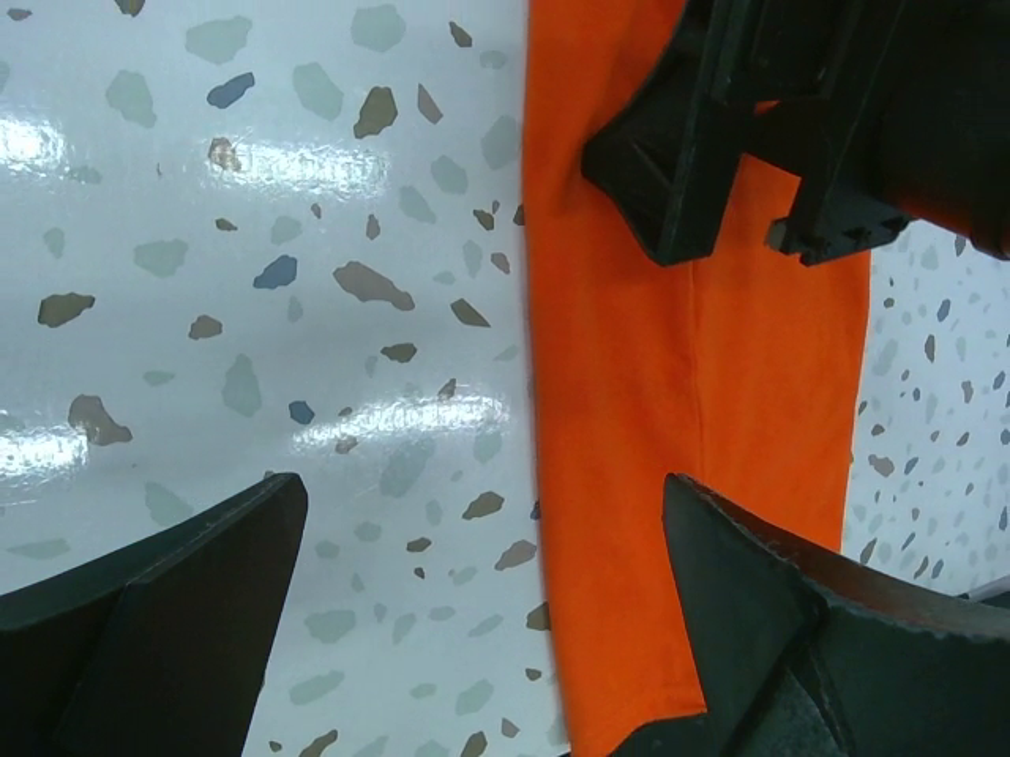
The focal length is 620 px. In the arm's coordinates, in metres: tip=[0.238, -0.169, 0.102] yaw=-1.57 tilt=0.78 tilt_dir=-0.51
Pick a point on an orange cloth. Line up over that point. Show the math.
Orange cloth: at (710, 369)
Where the gripper would land: (378, 406)
Error right in the image ≈ 0.166 m
Error up in the image ≈ 0.003 m
Image right, in the arm's axes = (cos(yaw), sin(yaw)) = (cos(-1.57), sin(-1.57)) = (0.001, -1.000)
Image up, in the arm's axes = (-sin(yaw), cos(yaw)) = (1.000, 0.001)
Move = error right × image right + error up × image up = 0.166 × (0.001, -1.000) + 0.003 × (1.000, 0.001) = (0.003, -0.166) m
Target = tip + move = (0.238, -0.169) + (0.003, -0.166) = (0.241, -0.335) m
Length of the move = √(0.003² + (-0.166)²) = 0.166 m
Already lined up (within 0.02 m)? 0.166 ≥ 0.02, so no
